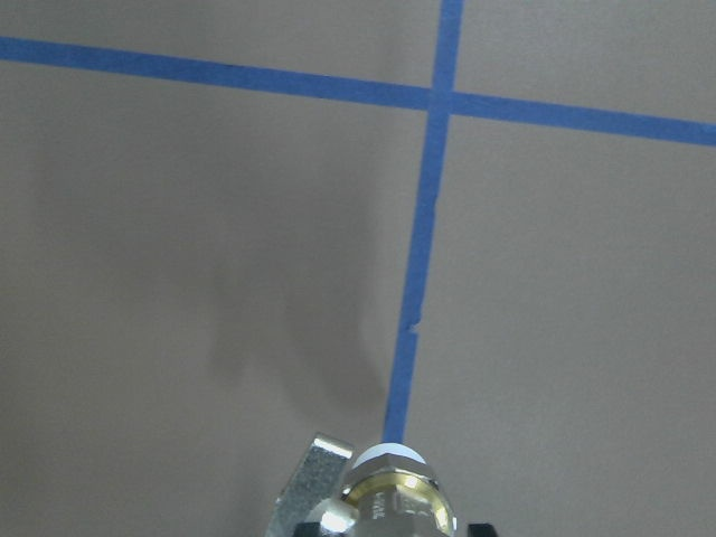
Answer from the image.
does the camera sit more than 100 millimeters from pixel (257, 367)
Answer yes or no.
Yes.

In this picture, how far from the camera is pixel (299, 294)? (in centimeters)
The distance from the camera to pixel (299, 294) is 23.8 centimeters.

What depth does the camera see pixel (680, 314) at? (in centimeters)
From where the picture was taken, pixel (680, 314) is about 24.3 centimeters away.

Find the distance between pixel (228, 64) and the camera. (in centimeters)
Relative to the camera, pixel (228, 64) sits at a depth of 22.7 centimeters.

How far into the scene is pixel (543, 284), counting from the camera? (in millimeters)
Pixel (543, 284) appears at a camera distance of 240 millimeters.

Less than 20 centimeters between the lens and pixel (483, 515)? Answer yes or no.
No.

